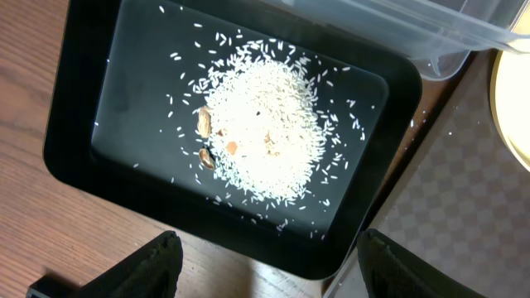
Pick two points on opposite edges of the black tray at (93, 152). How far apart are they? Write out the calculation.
Real size ≈ 27.7 cm
Opposite edges: (62, 51), (381, 178)
Size in pixels = √((381 − 62)² + (178 − 51)²) = 343 px
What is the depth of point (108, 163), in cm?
26.9
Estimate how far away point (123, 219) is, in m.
0.28
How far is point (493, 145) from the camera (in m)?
0.22
